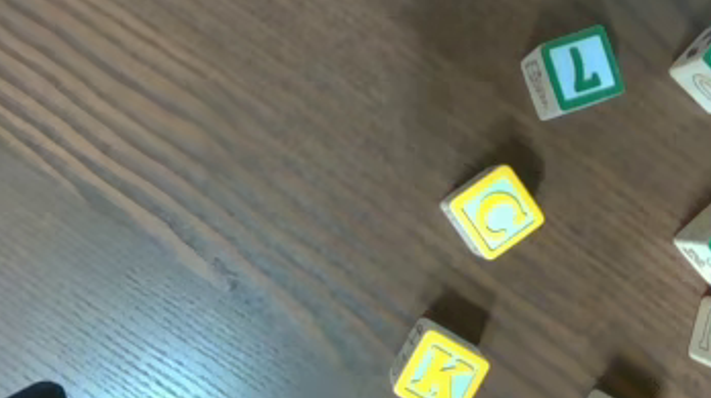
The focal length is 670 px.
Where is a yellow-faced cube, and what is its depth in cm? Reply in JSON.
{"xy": [493, 211], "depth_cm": 27.5}
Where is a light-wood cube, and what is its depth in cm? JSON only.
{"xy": [571, 66], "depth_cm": 27.9}
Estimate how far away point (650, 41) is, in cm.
31.3
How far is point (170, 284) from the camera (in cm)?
29.5
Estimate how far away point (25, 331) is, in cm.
29.0
